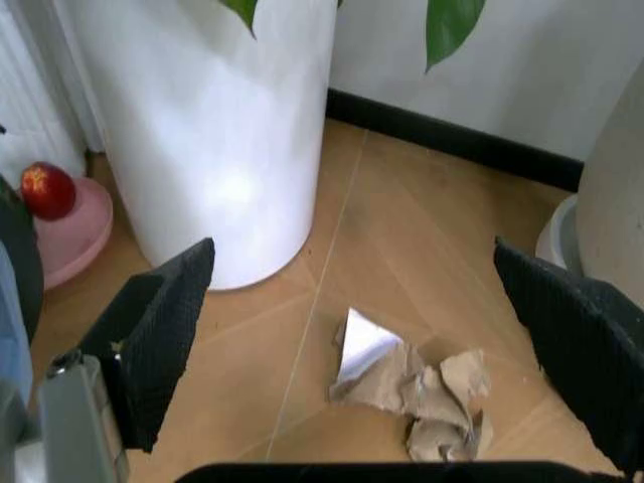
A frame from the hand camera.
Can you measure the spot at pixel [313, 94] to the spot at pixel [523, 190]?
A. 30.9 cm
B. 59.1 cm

B

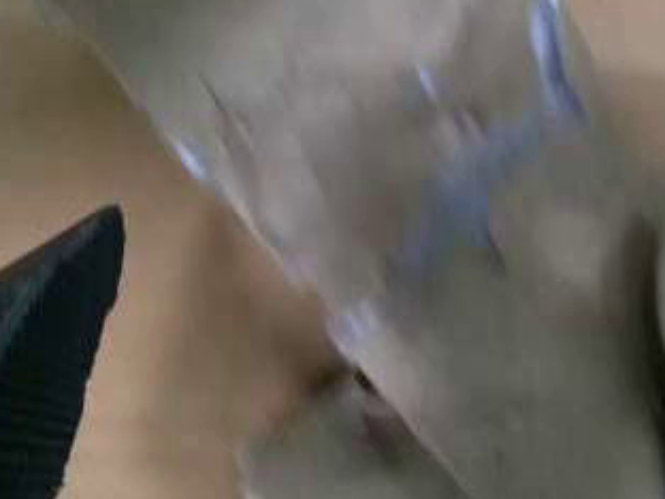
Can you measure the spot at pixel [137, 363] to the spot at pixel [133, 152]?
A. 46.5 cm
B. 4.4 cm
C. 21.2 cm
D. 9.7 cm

B

